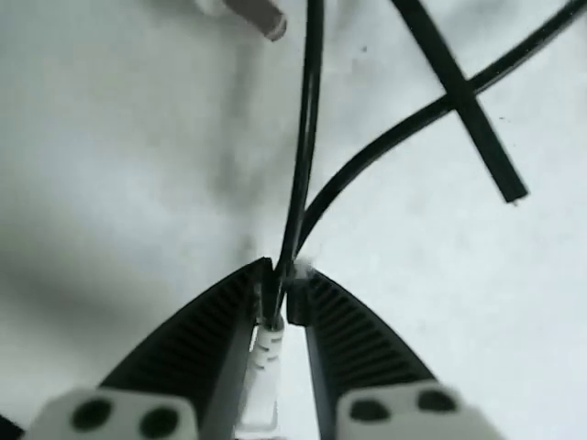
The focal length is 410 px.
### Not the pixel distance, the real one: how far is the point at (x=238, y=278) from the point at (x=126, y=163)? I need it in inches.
1.9 in

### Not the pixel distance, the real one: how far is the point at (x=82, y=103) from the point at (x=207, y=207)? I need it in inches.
1.8 in

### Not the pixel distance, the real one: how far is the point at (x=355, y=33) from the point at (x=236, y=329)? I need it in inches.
3.2 in

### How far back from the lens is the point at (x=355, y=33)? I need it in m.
0.106 m

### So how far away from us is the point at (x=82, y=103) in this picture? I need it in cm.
11.6 cm

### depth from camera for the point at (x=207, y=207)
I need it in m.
0.130 m

